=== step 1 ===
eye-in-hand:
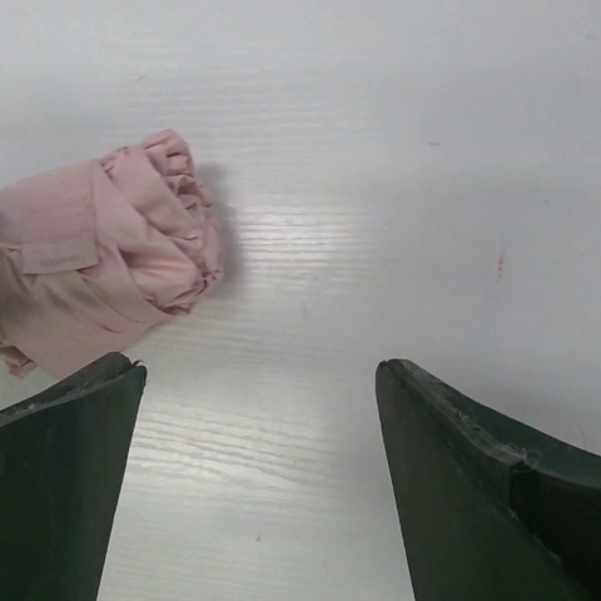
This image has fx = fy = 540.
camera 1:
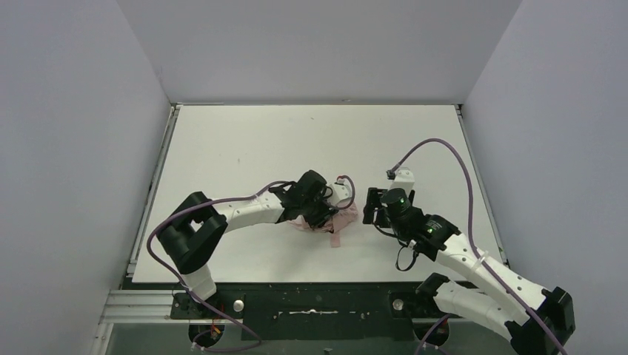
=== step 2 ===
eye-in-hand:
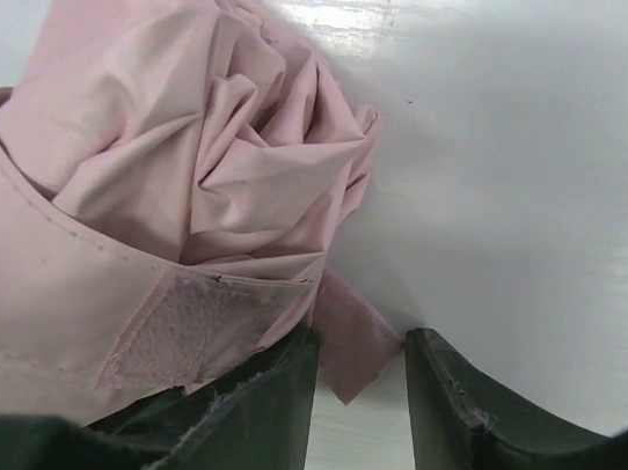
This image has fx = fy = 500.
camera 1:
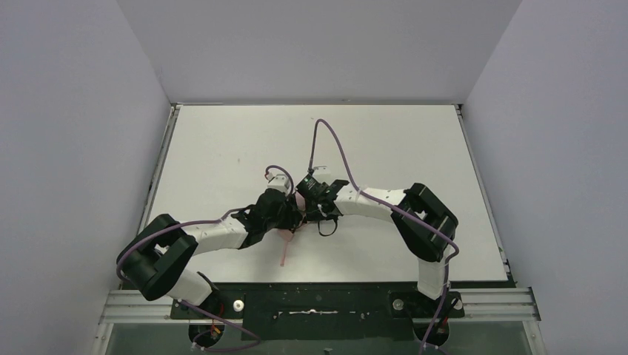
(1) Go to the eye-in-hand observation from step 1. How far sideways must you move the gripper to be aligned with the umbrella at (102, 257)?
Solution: Left: 63 millimetres.
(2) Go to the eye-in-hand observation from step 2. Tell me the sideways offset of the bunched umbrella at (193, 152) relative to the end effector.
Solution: Left: 25 millimetres.
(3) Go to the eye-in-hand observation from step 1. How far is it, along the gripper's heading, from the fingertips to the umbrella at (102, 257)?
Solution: Roughly 70 millimetres.
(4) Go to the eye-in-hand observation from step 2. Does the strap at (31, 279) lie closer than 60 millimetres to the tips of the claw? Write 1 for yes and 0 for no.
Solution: 0
